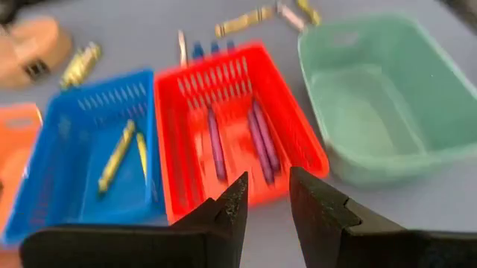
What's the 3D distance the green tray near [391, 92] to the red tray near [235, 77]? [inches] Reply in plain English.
The 3D distance between the green tray near [391, 92] and the red tray near [235, 77] comes to 6.2 inches.
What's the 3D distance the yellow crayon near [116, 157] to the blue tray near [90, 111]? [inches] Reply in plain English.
The 3D distance between the yellow crayon near [116, 157] and the blue tray near [90, 111] comes to 2.5 inches.
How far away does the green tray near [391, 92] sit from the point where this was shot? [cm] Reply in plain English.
The green tray near [391, 92] lies at roughly 24.0 centimeters from the camera.
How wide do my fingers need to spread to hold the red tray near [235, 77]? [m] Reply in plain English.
The width of the red tray near [235, 77] is 0.113 meters.
